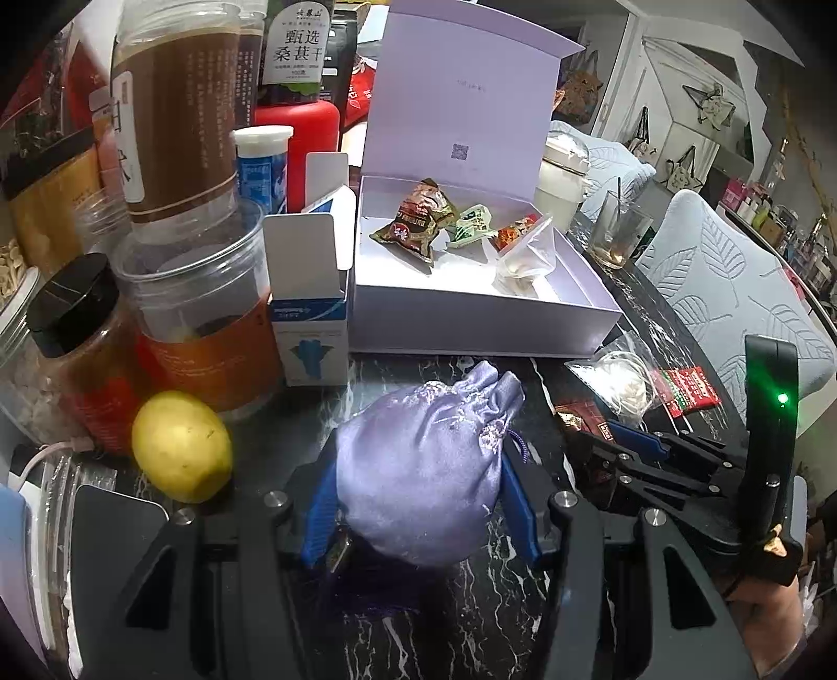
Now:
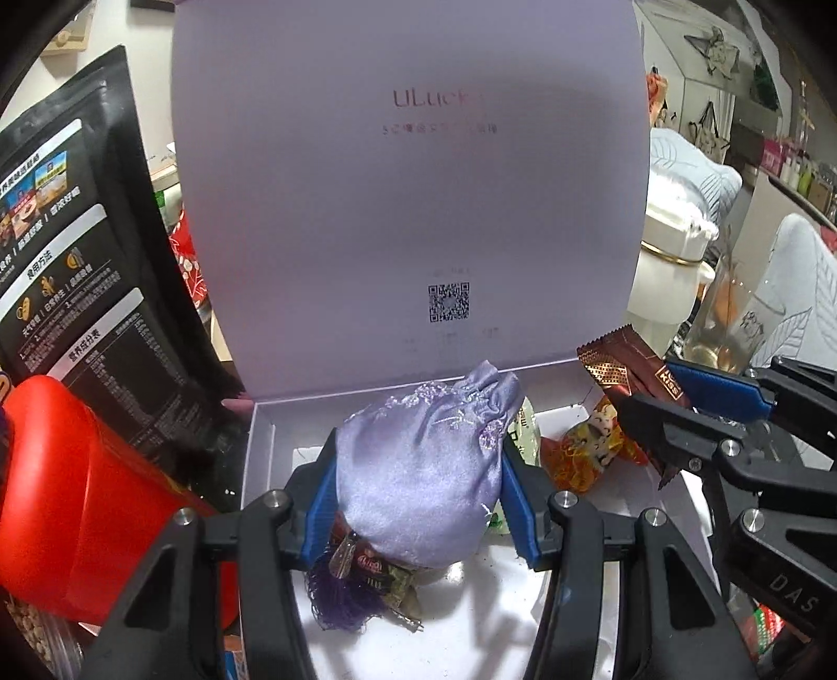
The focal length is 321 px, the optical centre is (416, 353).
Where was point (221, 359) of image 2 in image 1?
hidden
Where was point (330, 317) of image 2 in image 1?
[416, 144]
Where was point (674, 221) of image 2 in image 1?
[562, 149]
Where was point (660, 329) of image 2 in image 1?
[556, 200]
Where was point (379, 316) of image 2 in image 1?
[434, 149]
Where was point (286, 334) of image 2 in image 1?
[396, 146]
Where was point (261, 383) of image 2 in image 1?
[373, 165]
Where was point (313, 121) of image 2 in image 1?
[432, 81]
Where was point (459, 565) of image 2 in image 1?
[452, 260]
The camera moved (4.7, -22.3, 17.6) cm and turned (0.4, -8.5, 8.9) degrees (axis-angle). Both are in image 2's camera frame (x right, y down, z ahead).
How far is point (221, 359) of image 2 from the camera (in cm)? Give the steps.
Same point in image 1: hidden, so can't triangulate
Estimated depth ≈ 17.8 cm
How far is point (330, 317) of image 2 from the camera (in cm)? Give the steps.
Same point in image 1: (416, 144)
Lens distortion: too large to triangulate
Estimated depth ≈ 13.9 cm
